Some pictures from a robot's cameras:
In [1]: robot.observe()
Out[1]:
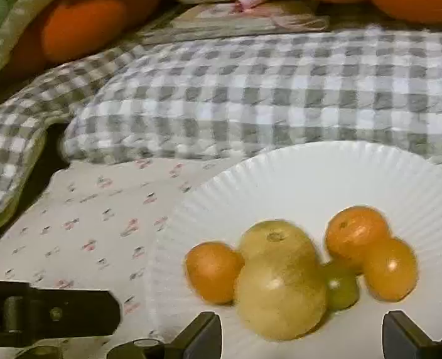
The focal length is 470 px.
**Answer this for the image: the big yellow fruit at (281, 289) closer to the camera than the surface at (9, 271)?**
yep

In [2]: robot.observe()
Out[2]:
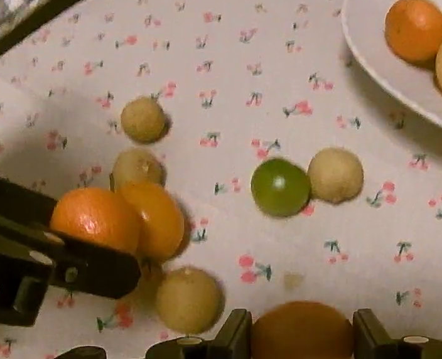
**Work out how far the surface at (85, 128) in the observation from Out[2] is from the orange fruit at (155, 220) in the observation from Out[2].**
10.6 cm

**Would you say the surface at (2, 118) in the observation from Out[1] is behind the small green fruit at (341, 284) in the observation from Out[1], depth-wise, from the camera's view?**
yep

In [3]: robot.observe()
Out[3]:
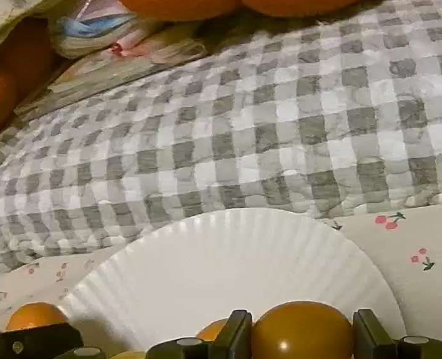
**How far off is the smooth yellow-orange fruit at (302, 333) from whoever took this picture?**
12.6 cm

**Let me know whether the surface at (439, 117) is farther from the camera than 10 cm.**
yep

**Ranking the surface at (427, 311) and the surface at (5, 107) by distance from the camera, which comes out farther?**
the surface at (5, 107)

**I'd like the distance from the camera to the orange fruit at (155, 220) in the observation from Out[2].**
20.2 cm

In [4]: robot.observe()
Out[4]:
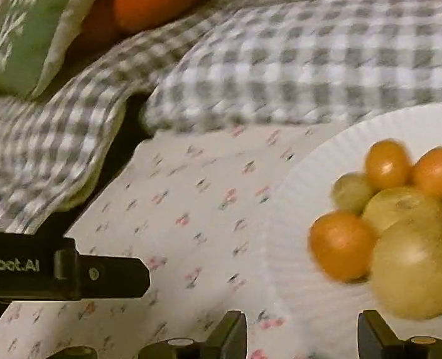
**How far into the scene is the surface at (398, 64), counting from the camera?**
35.1 cm

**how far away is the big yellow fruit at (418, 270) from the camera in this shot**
19.4 cm

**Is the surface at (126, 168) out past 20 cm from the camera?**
yep

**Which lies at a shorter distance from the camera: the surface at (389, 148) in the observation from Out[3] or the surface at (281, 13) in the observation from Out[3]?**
the surface at (389, 148) in the observation from Out[3]

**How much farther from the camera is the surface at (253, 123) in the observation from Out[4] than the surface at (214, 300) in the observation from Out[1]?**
17.1 cm

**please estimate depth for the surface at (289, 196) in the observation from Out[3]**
28.3 cm

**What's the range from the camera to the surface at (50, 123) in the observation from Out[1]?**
49.2 cm

